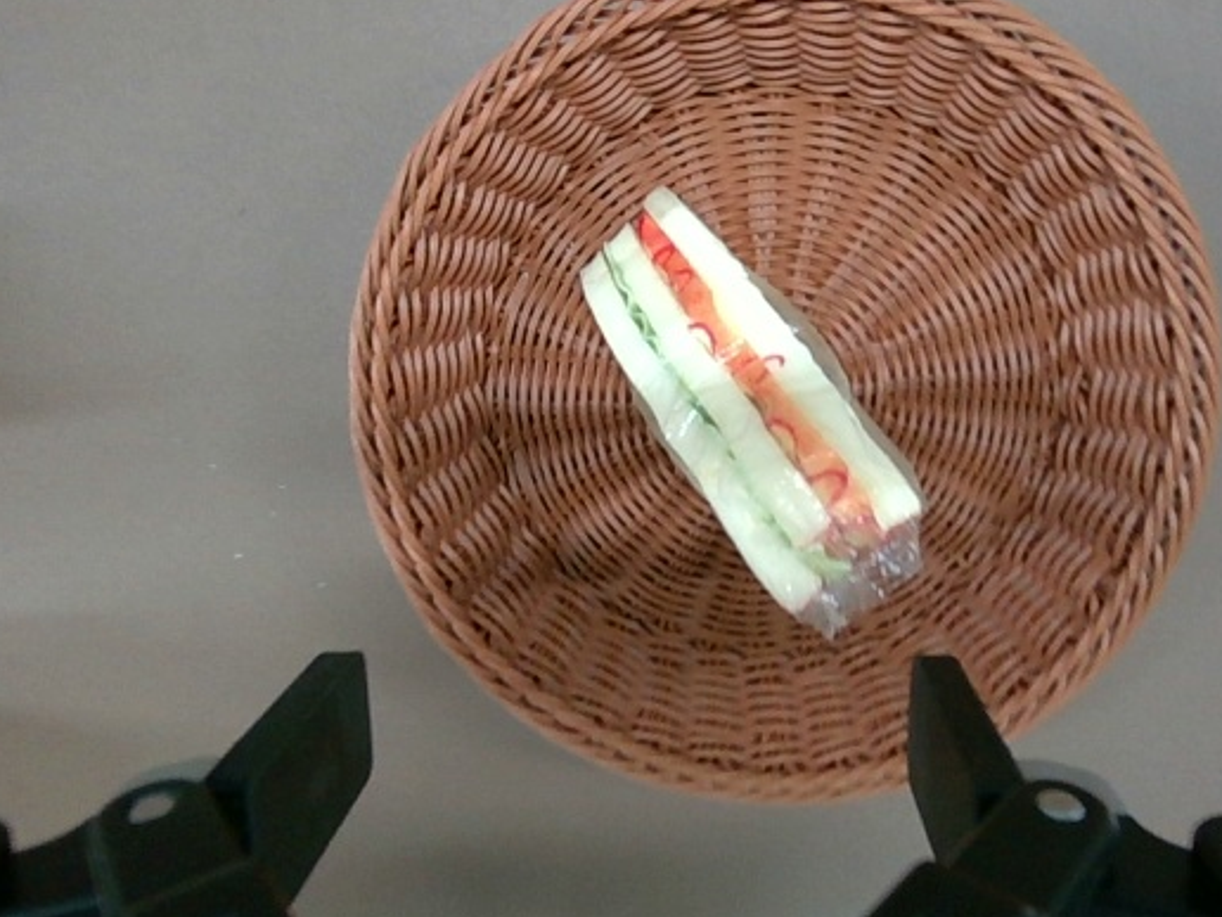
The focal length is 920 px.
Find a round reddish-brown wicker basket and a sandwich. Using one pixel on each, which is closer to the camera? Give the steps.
Round reddish-brown wicker basket: at (519, 150), depth ≈ 31.2 cm
Sandwich: at (751, 408), depth ≈ 25.9 cm
Comparison: 25.9 < 31.2
Closer: sandwich
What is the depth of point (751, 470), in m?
0.249
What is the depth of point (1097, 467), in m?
0.332
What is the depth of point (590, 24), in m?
0.289
